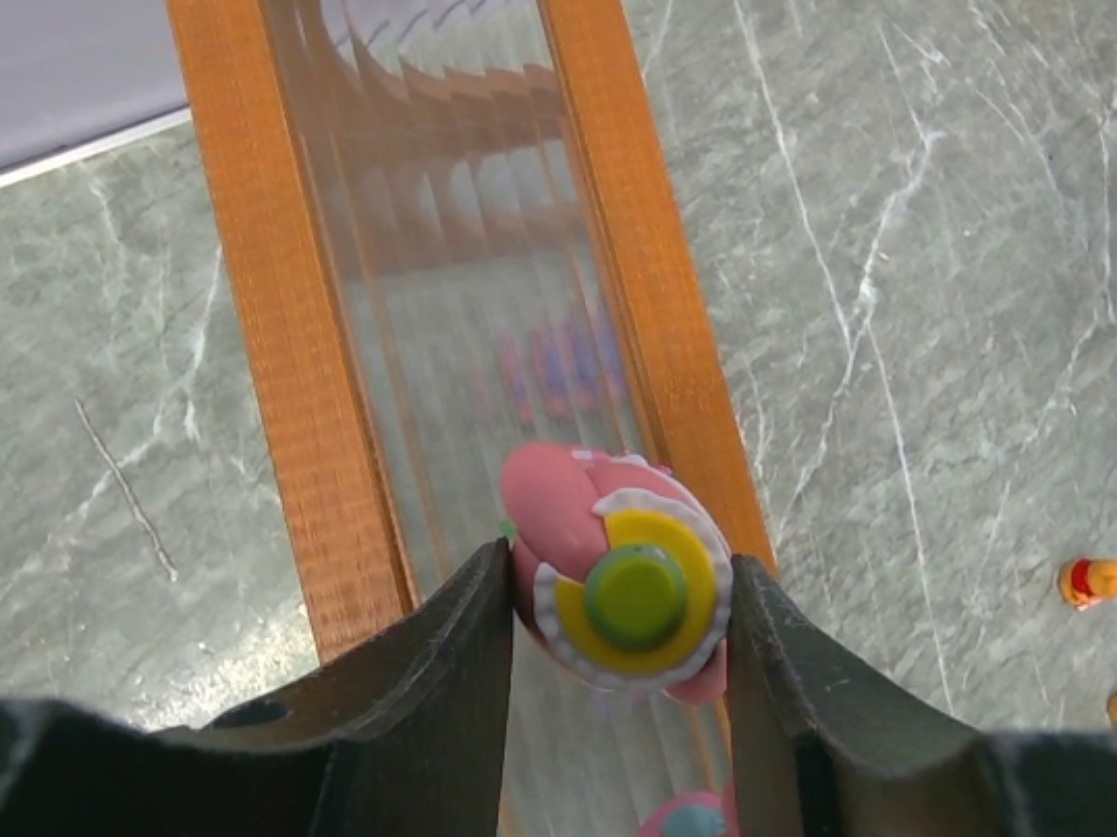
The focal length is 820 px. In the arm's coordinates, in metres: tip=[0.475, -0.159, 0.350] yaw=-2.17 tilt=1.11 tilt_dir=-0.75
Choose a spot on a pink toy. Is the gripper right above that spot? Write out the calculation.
Pink toy: at (625, 576)
Where the gripper would land: (629, 569)
Offset right in the image ≈ -0.006 m
Offset up in the image ≈ -0.003 m
Image right, in the arm's axes = (cos(yaw), sin(yaw)) = (cos(-2.17), sin(-2.17)) = (-0.564, -0.826)
Image up, in the arm's axes = (-sin(yaw), cos(yaw)) = (0.826, -0.564)
Move = offset right · image right + offset up · image up = -0.006 · (-0.564, -0.826) + (-0.003) · (0.826, -0.564) = (0.001, 0.007) m
Target = tip + move = (0.475, -0.159) + (0.001, 0.007) = (0.476, -0.152) m
Length of the move = √(0.001² + 0.007²) = 0.007 m
Lined up (within 0.02 m)? 0.007 < 0.02, so yes
